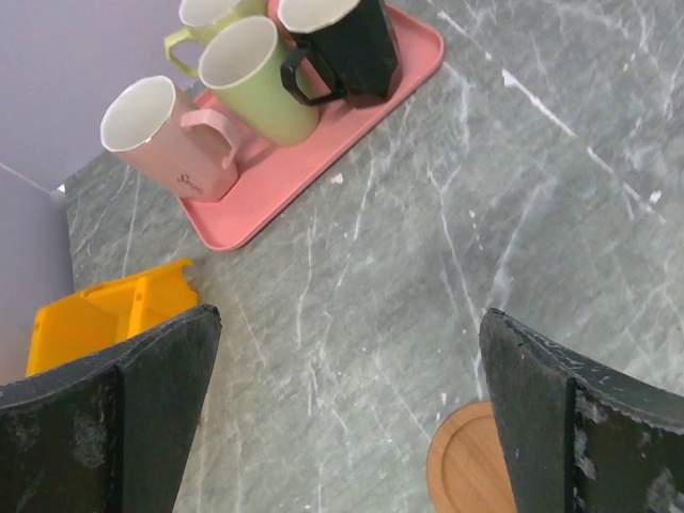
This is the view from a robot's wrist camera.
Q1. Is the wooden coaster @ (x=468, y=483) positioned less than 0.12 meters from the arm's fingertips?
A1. Nope.

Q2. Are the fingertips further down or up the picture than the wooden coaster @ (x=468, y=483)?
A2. Up.

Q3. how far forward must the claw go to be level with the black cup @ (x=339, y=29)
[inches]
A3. Approx. 11.2 inches.

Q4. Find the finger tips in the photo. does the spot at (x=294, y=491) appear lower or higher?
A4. Lower.

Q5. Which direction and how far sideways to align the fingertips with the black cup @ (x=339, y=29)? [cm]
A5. 1.7 centimeters to the left.

